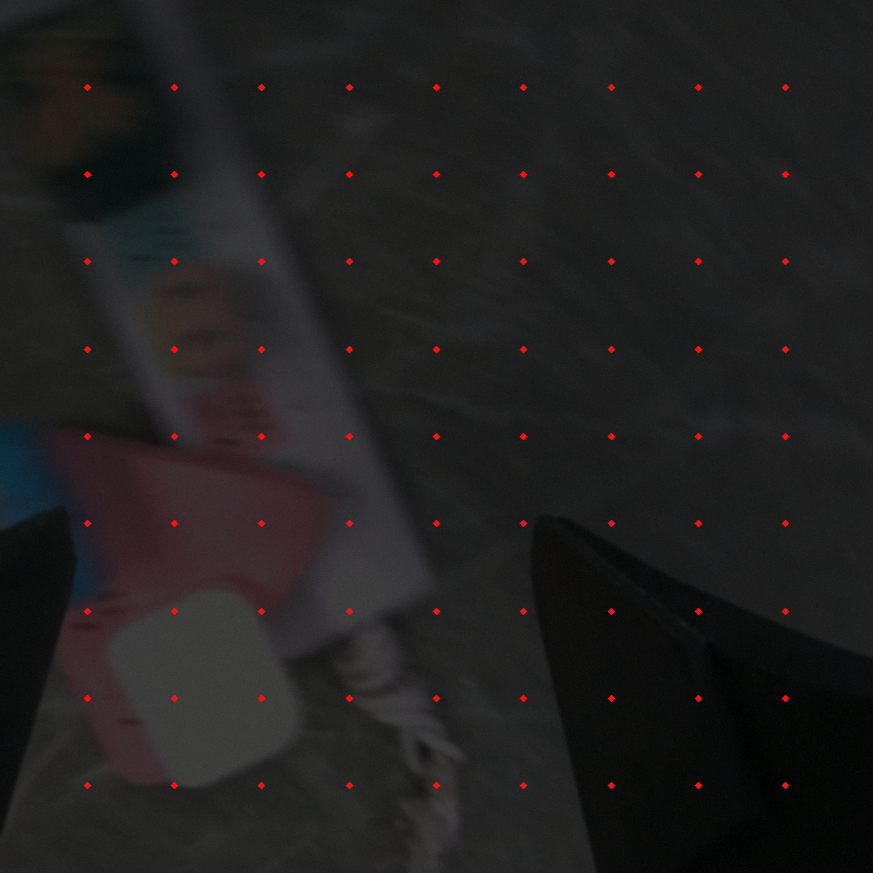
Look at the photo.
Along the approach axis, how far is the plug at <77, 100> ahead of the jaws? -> 0.178 m
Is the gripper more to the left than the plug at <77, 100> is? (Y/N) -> N
